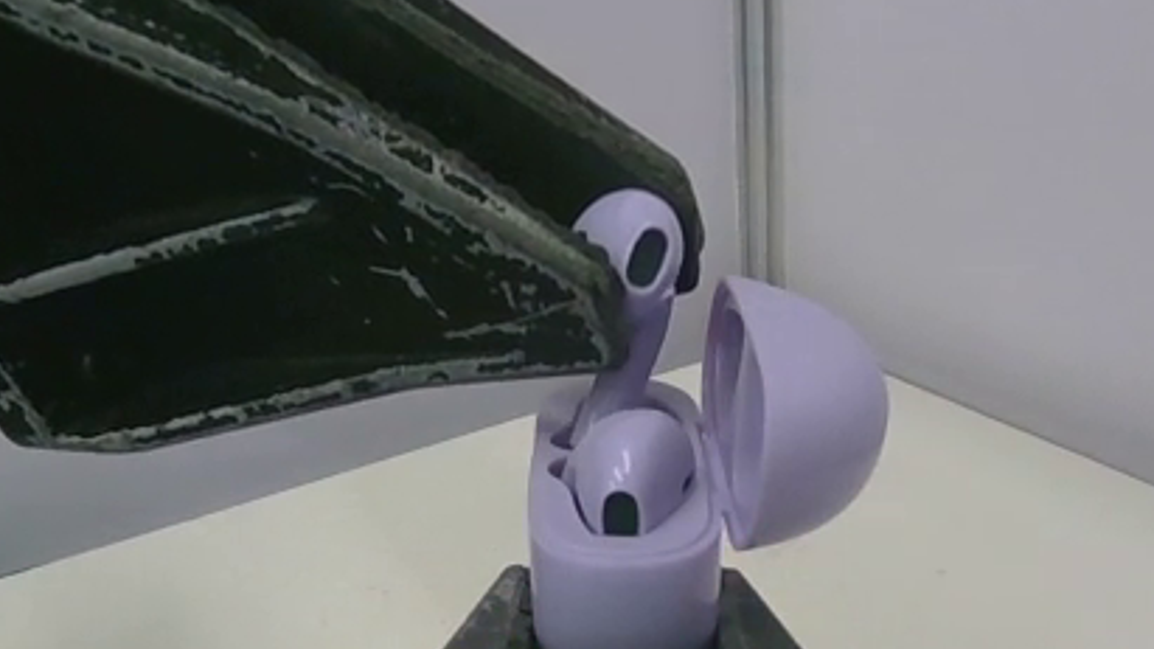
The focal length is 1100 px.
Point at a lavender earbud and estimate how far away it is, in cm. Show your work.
Position in the image: (630, 470)
Opposite edges: (577, 498), (690, 442)
Apparent size = √((690 − 577)² + (498 − 442)²) = 126 px
Physical size ≈ 1.3 cm
Distance = focal length × physical size / apparent size = 1100 × 1.3 / 126 = 11.3 cm
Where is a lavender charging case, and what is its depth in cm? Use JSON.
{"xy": [787, 434], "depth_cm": 10.4}
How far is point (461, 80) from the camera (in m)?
0.13
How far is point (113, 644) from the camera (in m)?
0.60
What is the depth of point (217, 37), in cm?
11.1
